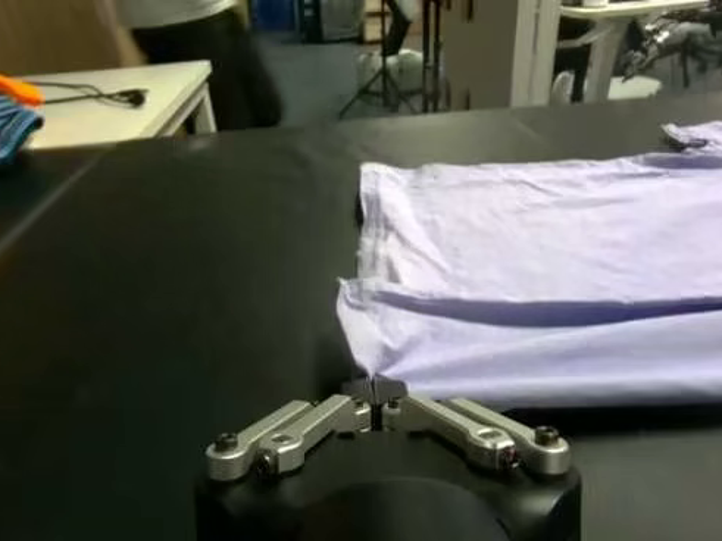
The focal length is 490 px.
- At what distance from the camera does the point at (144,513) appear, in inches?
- 8.0 inches
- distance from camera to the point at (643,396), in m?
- 0.228 metres
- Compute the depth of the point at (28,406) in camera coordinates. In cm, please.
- 25.8 centimetres
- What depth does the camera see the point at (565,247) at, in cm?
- 34.1 centimetres
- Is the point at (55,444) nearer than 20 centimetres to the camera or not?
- No
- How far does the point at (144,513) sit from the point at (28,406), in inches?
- 4.2 inches
